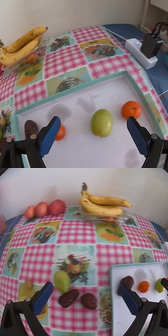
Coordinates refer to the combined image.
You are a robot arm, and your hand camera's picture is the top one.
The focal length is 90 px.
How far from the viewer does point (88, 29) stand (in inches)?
14.16

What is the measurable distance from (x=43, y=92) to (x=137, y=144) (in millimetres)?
226

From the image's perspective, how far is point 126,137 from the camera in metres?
0.146

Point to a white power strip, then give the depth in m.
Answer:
(140, 54), 0.224 m

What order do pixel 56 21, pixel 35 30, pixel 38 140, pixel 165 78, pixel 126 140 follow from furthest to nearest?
1. pixel 56 21
2. pixel 35 30
3. pixel 165 78
4. pixel 126 140
5. pixel 38 140

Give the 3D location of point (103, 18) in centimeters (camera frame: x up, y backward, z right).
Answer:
(31.7, -36.4, 8.2)

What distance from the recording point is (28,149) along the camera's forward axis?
51mm

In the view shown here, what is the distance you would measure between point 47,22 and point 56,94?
0.336 metres

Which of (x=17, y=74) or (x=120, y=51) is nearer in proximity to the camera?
(x=120, y=51)

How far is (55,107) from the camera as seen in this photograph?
20.1 cm

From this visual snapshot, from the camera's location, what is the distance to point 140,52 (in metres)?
0.227

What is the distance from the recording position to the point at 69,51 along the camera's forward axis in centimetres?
29.6

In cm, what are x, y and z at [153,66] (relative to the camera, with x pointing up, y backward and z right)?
(6.0, -22.8, 21.2)

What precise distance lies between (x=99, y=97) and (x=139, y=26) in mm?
520

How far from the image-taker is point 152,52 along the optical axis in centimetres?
18.7

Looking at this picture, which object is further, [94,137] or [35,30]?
[35,30]

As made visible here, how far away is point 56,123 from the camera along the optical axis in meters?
0.096

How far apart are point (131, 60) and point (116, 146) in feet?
0.724
